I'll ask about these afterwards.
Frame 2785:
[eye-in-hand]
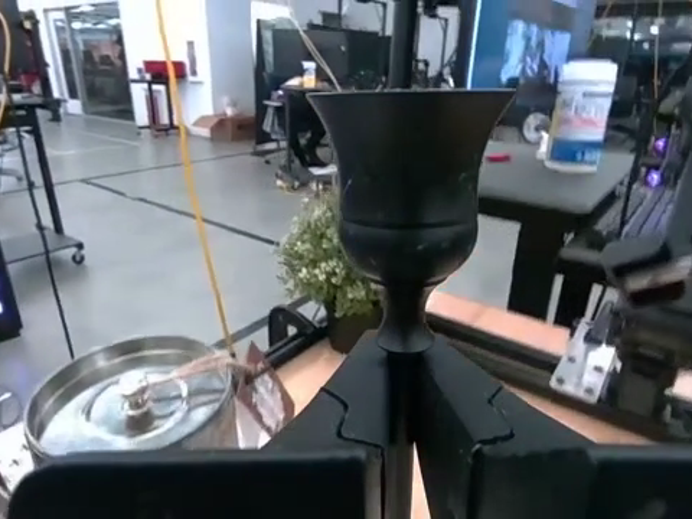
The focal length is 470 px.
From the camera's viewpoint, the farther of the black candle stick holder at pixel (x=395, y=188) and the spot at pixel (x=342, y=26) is the spot at pixel (x=342, y=26).
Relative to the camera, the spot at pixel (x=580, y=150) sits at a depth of one hundred four centimetres.
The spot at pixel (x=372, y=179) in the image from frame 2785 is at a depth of eight centimetres.
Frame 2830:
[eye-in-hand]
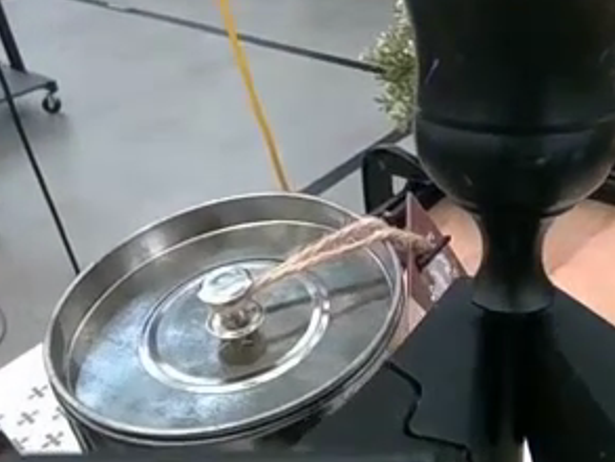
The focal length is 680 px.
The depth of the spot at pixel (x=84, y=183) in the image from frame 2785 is three hundred ninety-seven centimetres.
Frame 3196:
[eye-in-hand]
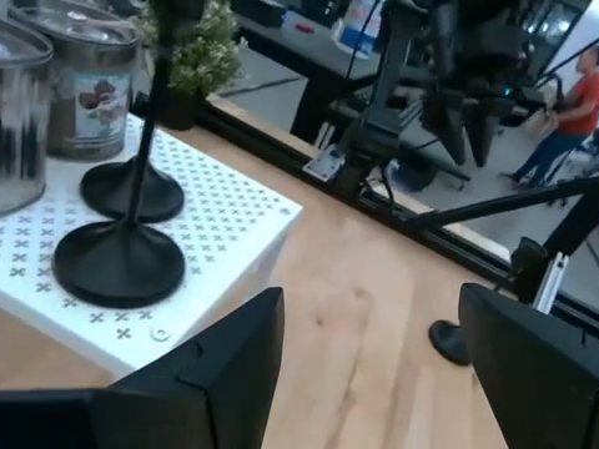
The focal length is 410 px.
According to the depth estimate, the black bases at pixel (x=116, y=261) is twenty-two centimetres from the camera.
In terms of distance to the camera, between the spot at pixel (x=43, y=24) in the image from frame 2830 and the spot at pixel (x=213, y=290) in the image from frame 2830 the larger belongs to the spot at pixel (x=43, y=24) in the image from frame 2830.
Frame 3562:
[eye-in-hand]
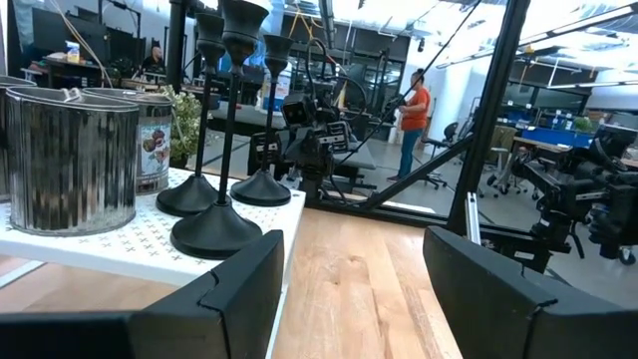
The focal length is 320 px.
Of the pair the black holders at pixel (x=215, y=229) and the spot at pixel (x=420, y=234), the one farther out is the spot at pixel (x=420, y=234).
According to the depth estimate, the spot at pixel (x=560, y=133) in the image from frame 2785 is one hundred five centimetres from the camera.
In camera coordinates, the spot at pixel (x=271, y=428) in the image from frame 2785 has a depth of twenty-one centimetres.
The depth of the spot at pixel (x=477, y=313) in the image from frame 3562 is eight centimetres.
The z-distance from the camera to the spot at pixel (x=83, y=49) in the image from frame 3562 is three hundred fifty-eight centimetres.
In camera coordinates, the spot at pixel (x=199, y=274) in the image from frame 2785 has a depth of two hundred fifty-four centimetres.
